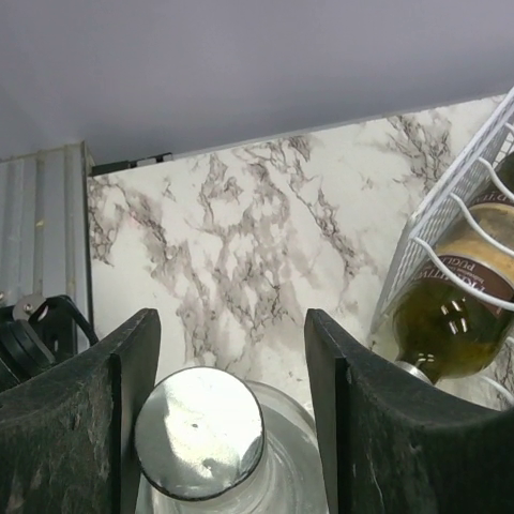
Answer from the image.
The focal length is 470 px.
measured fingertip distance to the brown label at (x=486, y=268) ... 22.6 cm
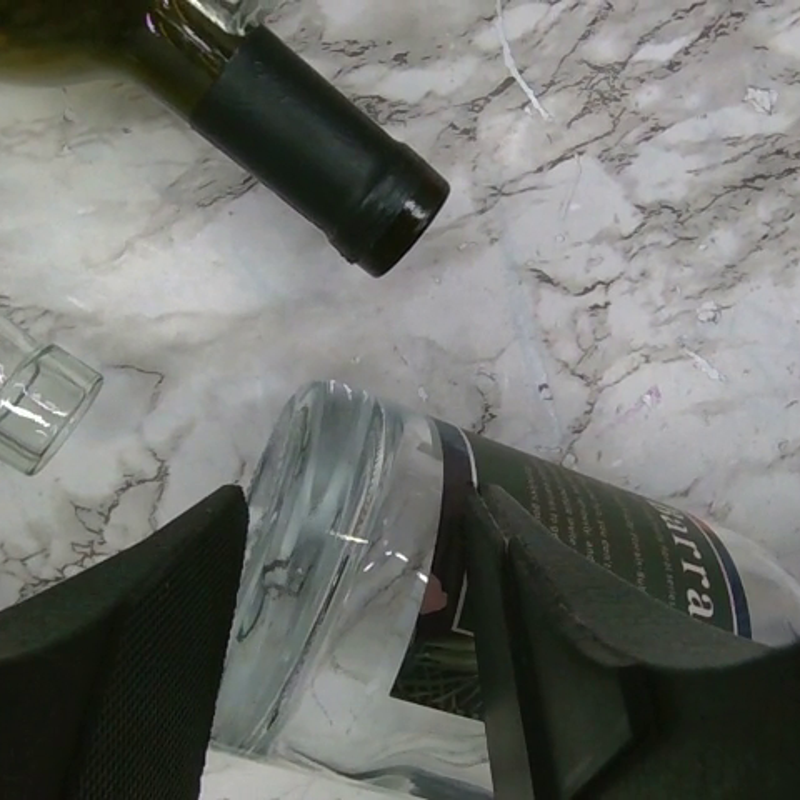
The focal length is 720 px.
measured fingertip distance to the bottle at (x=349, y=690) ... 3.9 cm
